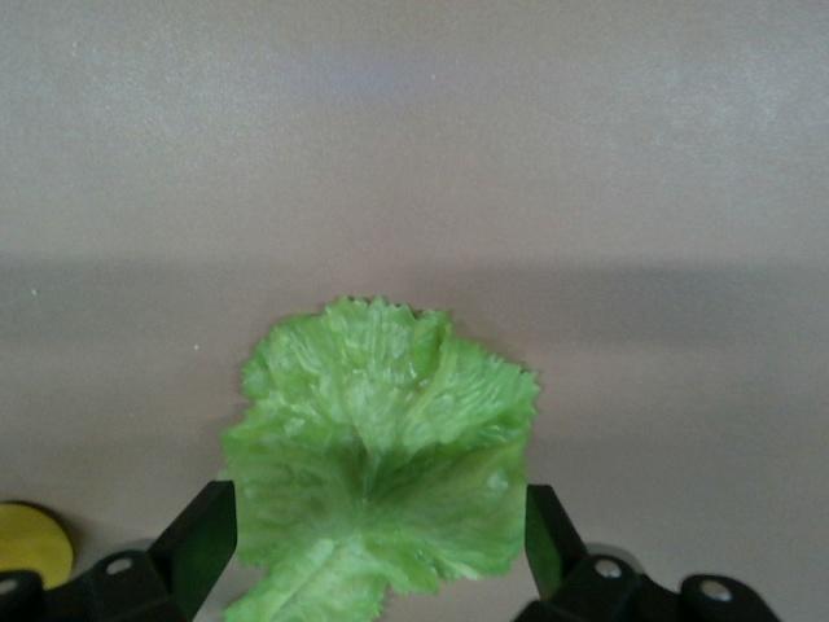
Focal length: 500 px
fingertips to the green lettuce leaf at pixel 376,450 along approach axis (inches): 0.8
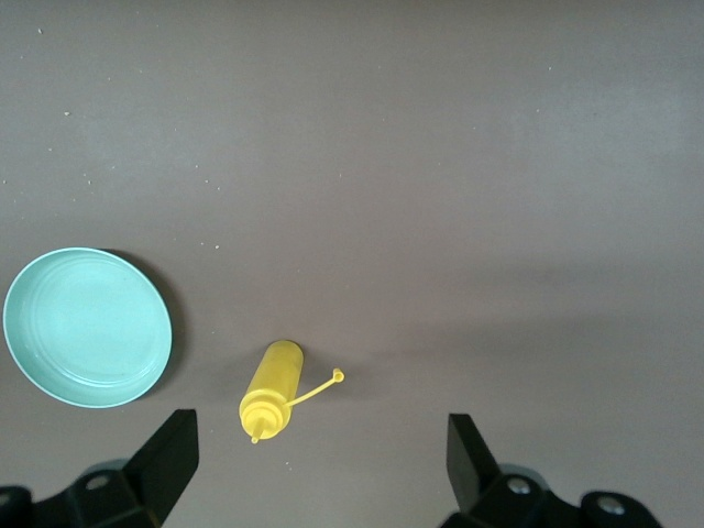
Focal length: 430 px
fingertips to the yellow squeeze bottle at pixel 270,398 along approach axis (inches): 8.3
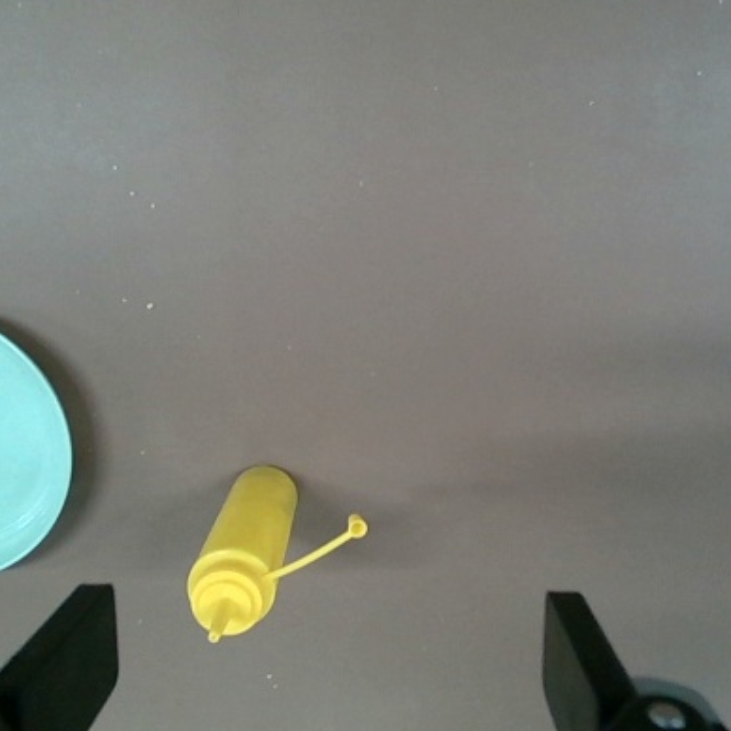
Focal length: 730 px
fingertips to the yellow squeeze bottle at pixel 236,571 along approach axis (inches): 8.2
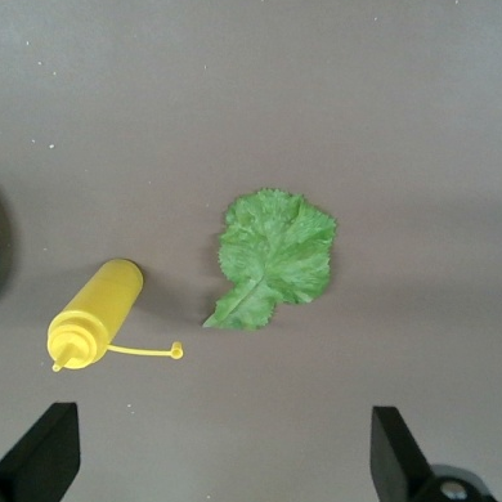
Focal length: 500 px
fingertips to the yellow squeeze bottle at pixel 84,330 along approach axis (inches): 8.3
